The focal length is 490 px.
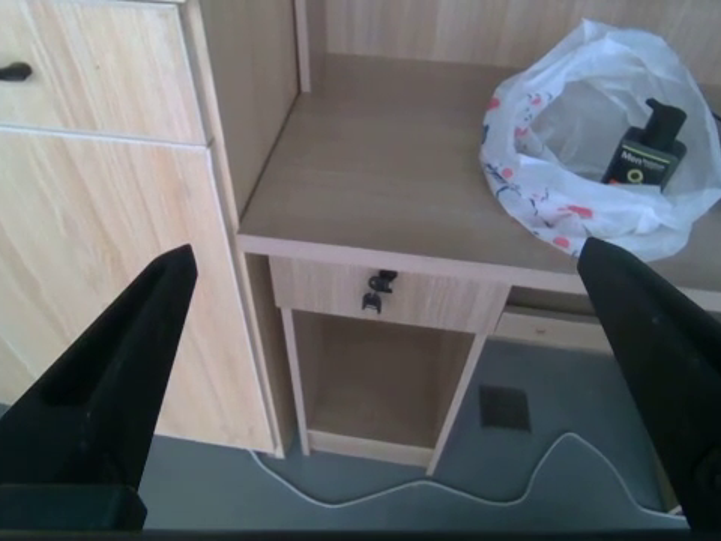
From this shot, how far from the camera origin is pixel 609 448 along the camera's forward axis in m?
1.00

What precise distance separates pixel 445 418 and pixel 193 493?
0.49 meters

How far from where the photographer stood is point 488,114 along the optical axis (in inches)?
22.65

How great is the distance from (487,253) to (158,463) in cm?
76.6

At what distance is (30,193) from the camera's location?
19.56 inches

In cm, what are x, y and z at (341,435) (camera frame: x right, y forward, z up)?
(-3.3, 89.3, -30.1)

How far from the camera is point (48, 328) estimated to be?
683mm

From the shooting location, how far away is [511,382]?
42.08 inches

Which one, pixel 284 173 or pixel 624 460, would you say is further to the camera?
pixel 624 460

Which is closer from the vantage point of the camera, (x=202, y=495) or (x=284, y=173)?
(x=284, y=173)

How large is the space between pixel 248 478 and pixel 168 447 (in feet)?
0.56

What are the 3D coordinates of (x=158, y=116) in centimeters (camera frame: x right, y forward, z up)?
(-17.3, 41.6, 13.3)

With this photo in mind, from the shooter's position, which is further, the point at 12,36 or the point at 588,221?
the point at 588,221

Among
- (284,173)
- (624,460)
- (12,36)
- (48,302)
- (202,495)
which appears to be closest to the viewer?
(12,36)

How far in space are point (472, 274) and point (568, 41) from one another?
309mm

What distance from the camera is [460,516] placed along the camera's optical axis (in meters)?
0.92

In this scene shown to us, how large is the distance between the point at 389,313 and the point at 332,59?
1.354ft

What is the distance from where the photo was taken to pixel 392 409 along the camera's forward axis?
92.5cm

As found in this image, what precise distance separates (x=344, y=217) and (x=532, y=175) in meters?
0.19

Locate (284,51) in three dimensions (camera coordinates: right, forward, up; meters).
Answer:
(-0.090, 0.589, 0.263)

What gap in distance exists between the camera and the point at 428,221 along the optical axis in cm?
53.0

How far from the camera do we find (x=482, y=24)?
0.71m

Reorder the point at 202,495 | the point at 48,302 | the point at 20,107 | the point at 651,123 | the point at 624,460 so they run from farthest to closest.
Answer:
the point at 624,460, the point at 202,495, the point at 48,302, the point at 651,123, the point at 20,107
